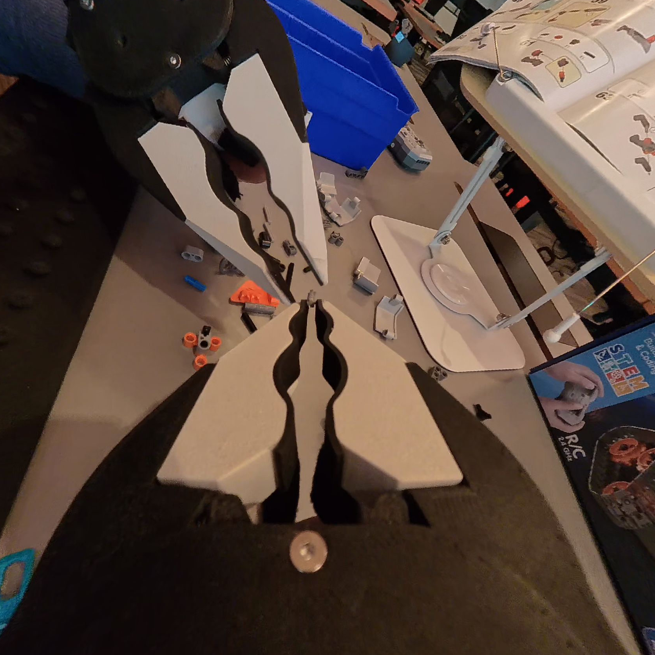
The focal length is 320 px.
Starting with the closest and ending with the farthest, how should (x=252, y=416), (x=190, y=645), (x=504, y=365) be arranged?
(x=190, y=645) < (x=252, y=416) < (x=504, y=365)

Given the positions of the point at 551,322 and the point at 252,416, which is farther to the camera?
the point at 551,322

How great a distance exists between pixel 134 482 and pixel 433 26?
5271 mm

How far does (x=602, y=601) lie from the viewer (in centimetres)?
25.5

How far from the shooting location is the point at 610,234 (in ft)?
0.80

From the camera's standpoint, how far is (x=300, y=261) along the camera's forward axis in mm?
306

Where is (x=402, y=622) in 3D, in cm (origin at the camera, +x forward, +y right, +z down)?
(4.2, 1.0, 4.0)

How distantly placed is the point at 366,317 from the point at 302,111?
0.19 metres

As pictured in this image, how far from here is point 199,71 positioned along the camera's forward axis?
0.14 m

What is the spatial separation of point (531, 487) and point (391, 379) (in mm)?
38

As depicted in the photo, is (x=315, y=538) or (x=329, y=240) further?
(x=329, y=240)

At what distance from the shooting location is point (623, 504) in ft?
0.91

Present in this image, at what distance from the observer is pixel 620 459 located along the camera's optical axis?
289mm

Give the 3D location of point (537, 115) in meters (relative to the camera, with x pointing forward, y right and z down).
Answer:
(0.262, 0.165, -0.167)

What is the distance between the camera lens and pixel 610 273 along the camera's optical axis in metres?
1.52

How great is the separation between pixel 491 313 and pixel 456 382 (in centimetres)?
14.9

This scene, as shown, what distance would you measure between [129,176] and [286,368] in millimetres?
237

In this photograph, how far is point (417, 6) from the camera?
458.7 cm

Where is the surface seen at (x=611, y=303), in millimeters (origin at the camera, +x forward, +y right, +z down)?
(1667, 1421, -115)

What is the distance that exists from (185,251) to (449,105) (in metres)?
2.83

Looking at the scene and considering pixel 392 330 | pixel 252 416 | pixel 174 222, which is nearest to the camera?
pixel 252 416

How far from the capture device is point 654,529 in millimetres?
258
